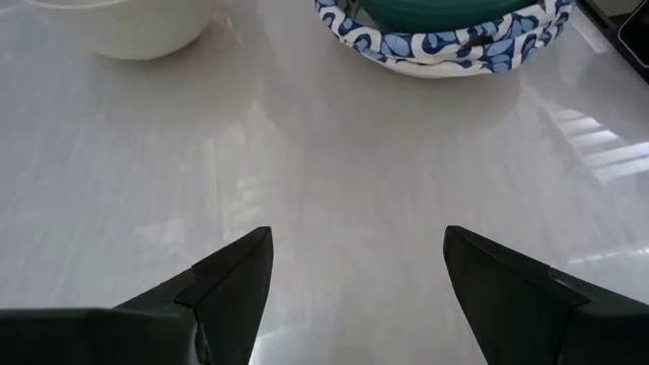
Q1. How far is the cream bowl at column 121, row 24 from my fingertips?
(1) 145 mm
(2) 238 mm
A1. 2

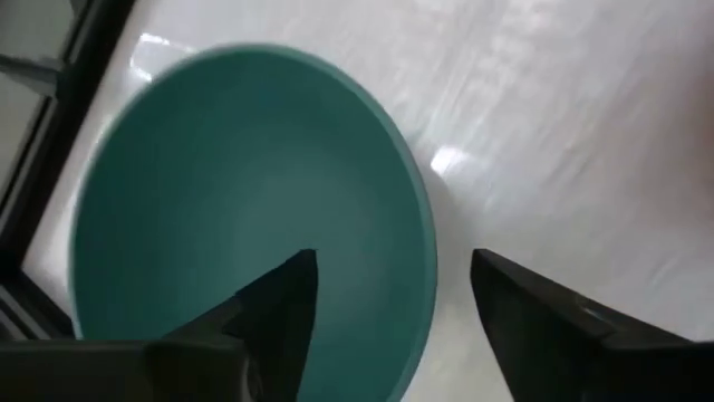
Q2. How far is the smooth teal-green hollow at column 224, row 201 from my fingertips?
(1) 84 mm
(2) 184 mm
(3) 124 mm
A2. 3

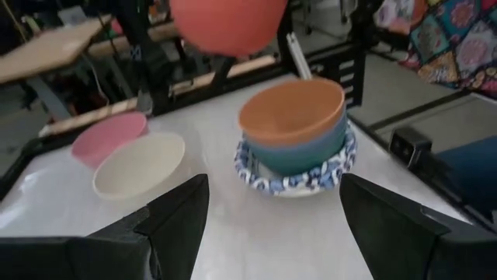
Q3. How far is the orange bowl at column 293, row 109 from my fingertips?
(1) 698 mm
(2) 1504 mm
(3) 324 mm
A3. 3

